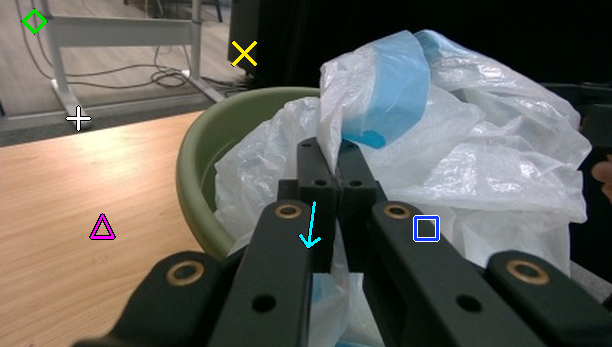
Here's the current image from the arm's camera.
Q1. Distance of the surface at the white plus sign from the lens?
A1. 1455 mm

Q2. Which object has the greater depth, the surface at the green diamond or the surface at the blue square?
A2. The surface at the green diamond

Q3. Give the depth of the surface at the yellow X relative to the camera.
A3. 2037 mm

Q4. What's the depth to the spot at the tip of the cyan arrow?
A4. 64 mm

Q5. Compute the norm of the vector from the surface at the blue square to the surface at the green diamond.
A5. 3185 mm

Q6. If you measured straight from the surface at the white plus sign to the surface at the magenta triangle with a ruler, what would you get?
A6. 1426 mm

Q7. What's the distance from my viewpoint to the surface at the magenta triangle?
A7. 345 mm

